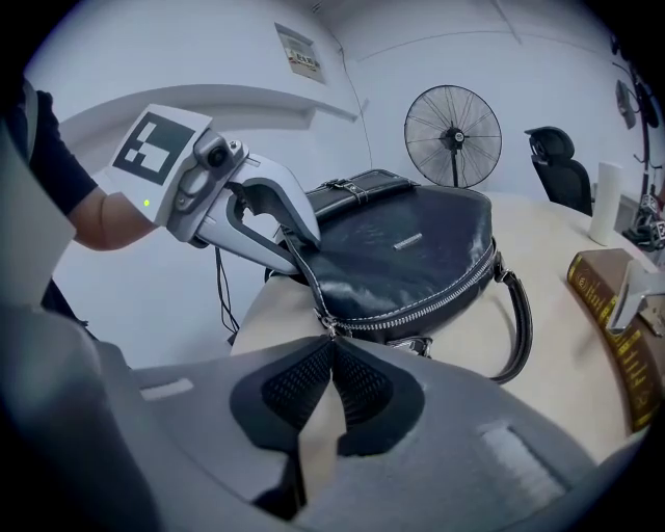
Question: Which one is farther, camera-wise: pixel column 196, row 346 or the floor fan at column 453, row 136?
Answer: The floor fan at column 453, row 136 is further away.

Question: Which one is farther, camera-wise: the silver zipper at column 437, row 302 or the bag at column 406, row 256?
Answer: The bag is further away.

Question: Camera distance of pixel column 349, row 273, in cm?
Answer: The camera is 11.6 centimetres from pixel column 349, row 273.

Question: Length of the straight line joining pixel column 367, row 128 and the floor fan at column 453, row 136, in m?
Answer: I get 0.789 metres.

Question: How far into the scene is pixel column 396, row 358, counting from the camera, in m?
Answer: Pixel column 396, row 358 sits about 0.066 metres away.

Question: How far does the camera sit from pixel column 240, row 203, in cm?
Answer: The camera is 14.4 centimetres from pixel column 240, row 203.

